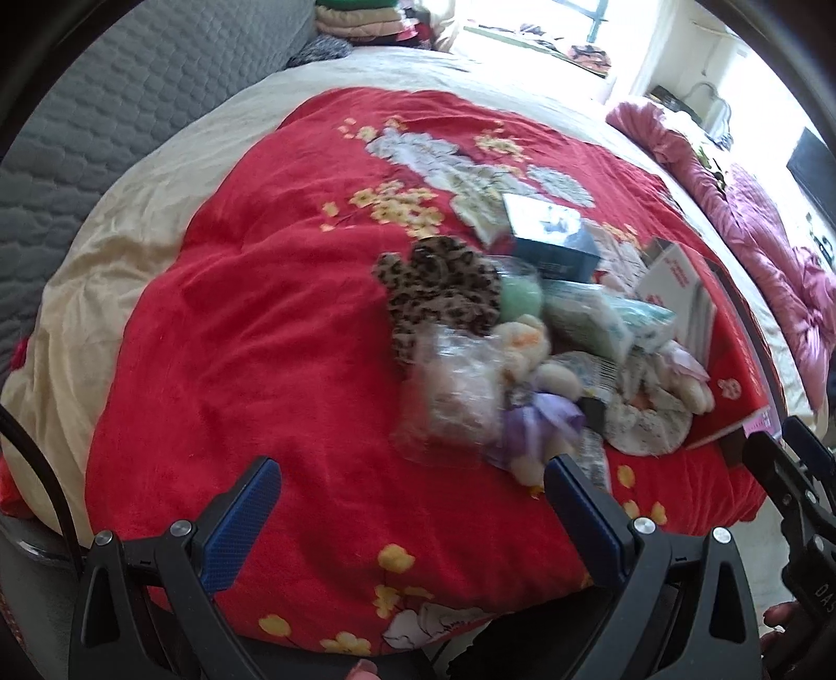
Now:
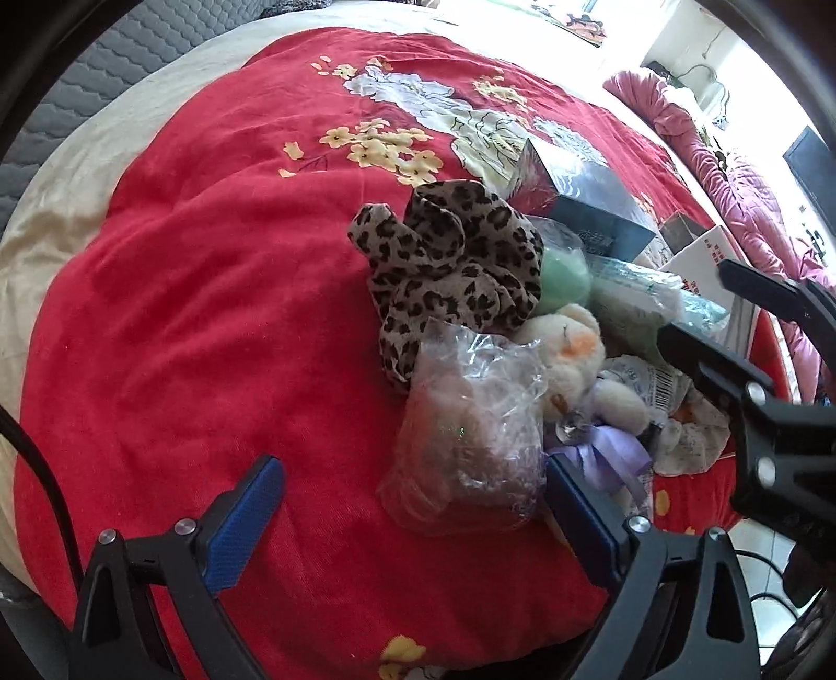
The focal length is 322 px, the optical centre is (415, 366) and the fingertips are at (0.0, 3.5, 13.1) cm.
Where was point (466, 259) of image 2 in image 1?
[448, 287]
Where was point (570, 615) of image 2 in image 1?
[543, 564]
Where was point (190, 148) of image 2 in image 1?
[251, 201]
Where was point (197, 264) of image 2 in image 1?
[268, 289]
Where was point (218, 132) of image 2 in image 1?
[271, 189]
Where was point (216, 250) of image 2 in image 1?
[281, 281]
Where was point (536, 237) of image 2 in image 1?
[495, 270]
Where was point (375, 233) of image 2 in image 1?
[390, 271]
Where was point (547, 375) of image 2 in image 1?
[501, 358]
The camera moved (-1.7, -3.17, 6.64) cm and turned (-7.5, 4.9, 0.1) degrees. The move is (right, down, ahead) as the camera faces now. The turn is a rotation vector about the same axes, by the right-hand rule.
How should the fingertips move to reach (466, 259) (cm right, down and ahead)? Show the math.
Match in image 1: (448, 287)
Lens distortion: small
Without the rotation = (448, 287) rotated by (7.5, -4.9, -0.1) degrees = (421, 241)
Parallax in x = 421 - 466 = -45 px
Pixels from centre = 421 - 415 = 6 px
Depth = (focal length × move right - pixels from centre × move ahead) / parallax = (322 × (-1.7) - 6 × 6.64) / (-45) = (-547.4 - 39.84) / (-45) = -587.24 / (-45) = 13.0 cm
Right of the camera ≈ 2.2 cm
Down from the camera ≈ -4.5 cm
From the fingertips = (right, down, depth) - fingertips = (2.2, -4.5, 13.0) - (0.0, 3.5, 13.1) = (2.2, -8.0, -0.1) cm
If I closed now, would that point be between the fingertips? no
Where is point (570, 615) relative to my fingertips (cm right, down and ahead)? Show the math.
Match in image 1: (543, 564)
Lens distortion: too large to triangulate
Depth by eye ≈ 11.3 cm
Right of the camera ≈ 8.0 cm
Down from the camera ≈ 12.8 cm
From the fingertips = (right, down, depth) - fingertips = (8.0, 12.8, 11.3) - (0.0, 3.5, 13.1) = (8.0, 9.3, -1.8) cm
If I closed now, would that point be between the fingertips? no
